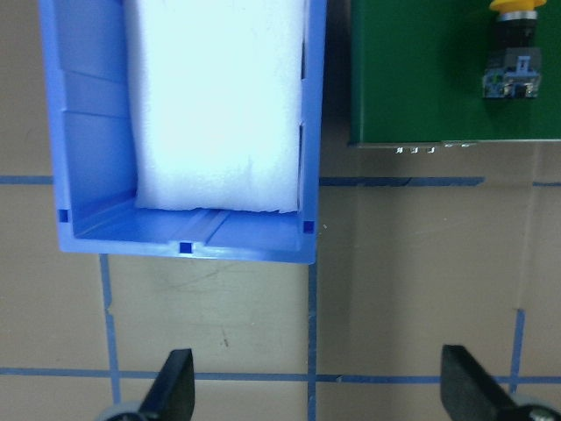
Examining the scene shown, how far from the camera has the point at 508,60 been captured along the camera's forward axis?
31.8 centimetres

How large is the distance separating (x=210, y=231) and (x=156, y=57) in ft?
0.59

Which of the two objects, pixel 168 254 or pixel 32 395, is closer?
pixel 168 254

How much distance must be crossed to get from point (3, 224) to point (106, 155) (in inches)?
7.75

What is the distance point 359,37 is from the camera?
34.8 cm

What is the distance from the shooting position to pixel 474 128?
35.8 cm

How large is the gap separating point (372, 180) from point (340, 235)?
0.229ft

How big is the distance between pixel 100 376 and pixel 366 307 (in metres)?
0.33

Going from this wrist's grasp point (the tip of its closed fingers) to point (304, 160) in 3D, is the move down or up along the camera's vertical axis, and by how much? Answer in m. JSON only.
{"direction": "up", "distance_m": 0.096}

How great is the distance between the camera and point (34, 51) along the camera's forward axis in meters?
0.42

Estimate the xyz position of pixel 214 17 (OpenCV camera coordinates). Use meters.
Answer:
(-0.065, -0.183, 0.383)

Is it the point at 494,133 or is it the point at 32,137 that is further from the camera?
the point at 32,137

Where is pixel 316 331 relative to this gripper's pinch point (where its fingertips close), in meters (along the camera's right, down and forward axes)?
(0.026, 0.083, 0.316)

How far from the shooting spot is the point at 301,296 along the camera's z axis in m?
0.47

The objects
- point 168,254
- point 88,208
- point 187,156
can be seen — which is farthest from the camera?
point 187,156

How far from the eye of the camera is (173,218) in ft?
1.29

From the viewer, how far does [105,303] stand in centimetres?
47.6

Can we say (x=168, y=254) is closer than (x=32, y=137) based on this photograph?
Yes

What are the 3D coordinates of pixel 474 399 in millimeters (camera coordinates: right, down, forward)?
(56, 55, 119)

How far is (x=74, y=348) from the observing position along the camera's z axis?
48.8 cm

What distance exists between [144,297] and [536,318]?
45.4 centimetres

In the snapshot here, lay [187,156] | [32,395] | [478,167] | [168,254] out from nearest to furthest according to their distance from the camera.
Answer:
[168,254] → [187,156] → [478,167] → [32,395]

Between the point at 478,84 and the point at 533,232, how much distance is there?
19.7 cm

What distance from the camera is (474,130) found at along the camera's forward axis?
358 millimetres

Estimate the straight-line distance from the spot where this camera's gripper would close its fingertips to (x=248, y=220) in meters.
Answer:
0.25

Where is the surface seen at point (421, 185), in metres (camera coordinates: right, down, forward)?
(0.150, -0.029, 0.440)

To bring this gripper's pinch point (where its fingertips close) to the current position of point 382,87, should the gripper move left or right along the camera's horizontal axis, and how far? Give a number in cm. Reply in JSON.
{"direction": "right", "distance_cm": 7.4}
